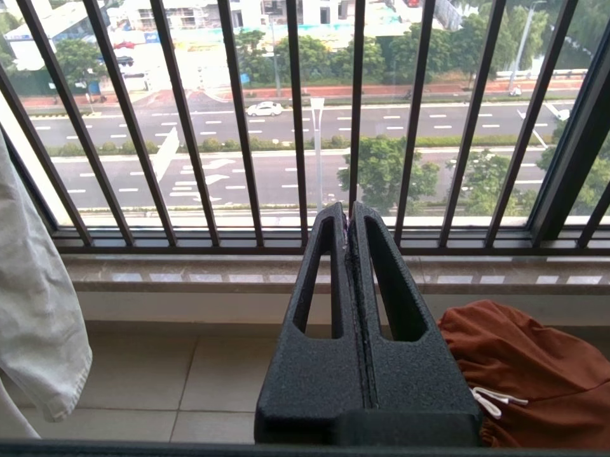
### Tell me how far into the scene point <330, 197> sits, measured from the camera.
106.9 centimetres.

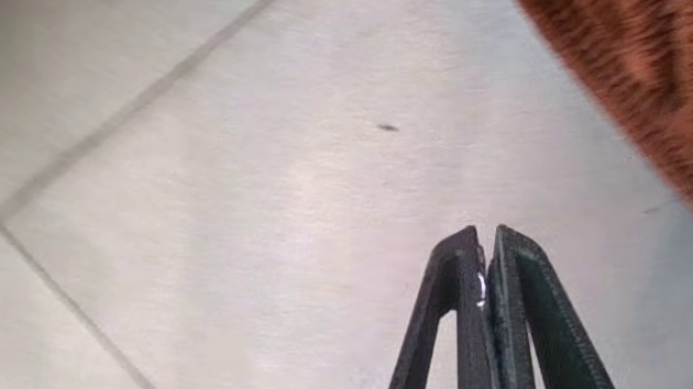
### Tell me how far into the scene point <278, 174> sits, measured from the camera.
70.0 centimetres.

